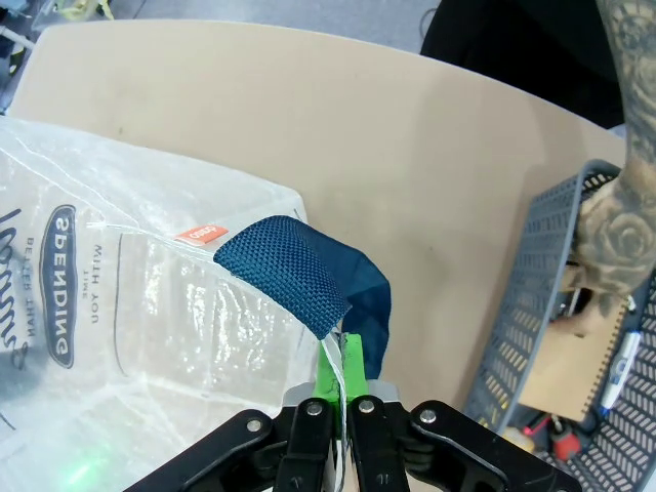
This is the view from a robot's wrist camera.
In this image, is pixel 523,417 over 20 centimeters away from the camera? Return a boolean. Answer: true
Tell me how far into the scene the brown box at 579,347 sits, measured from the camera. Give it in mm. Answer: 309 millimeters.
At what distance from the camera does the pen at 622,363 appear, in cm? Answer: 31 centimeters.
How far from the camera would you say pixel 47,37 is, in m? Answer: Close to 0.40 meters.
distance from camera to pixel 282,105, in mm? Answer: Roughly 368 millimeters.
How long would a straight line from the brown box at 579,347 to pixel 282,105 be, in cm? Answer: I'd say 40 centimeters.
